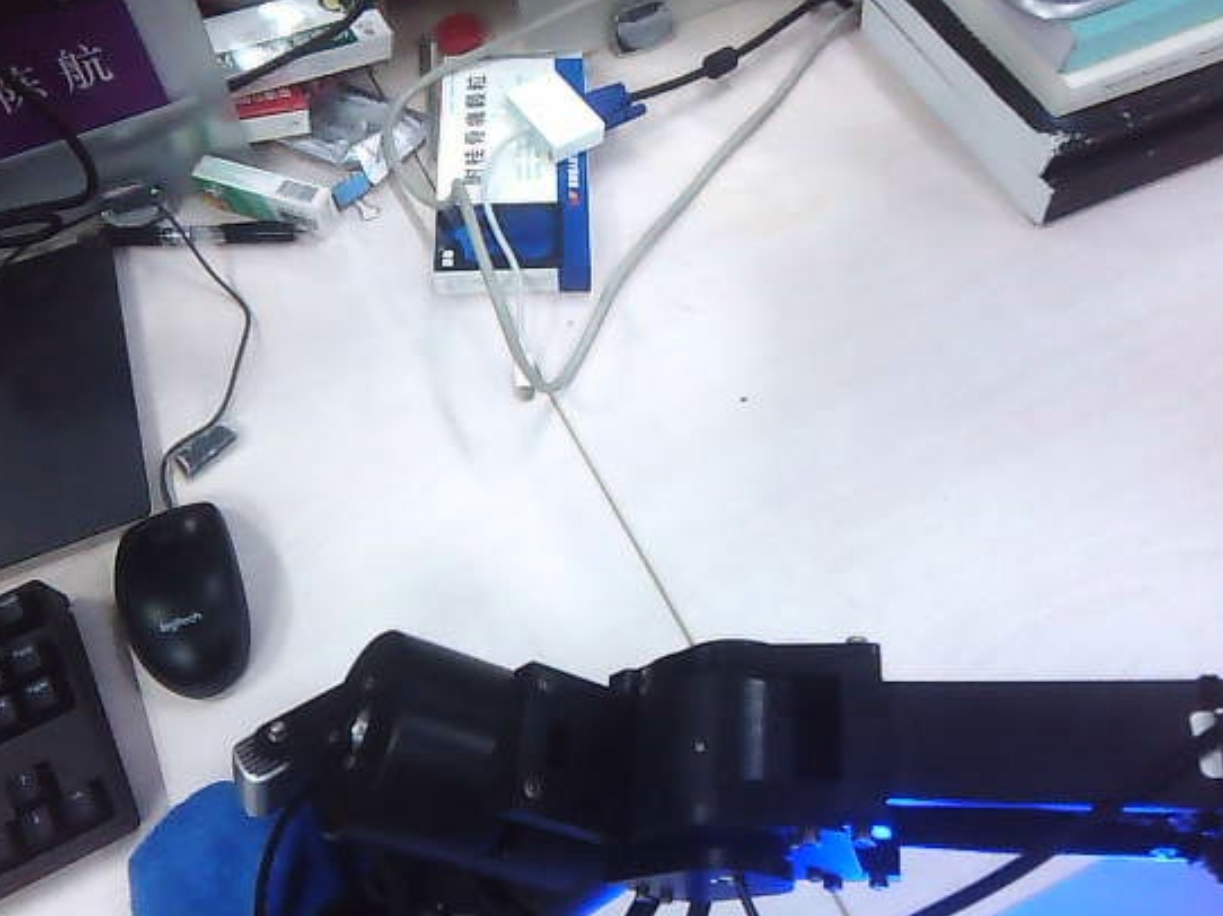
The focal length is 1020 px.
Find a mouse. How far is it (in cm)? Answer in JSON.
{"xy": [181, 599], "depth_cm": 51.6}
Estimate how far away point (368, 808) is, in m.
0.282
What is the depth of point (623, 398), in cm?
60.1
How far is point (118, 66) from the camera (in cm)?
59.8
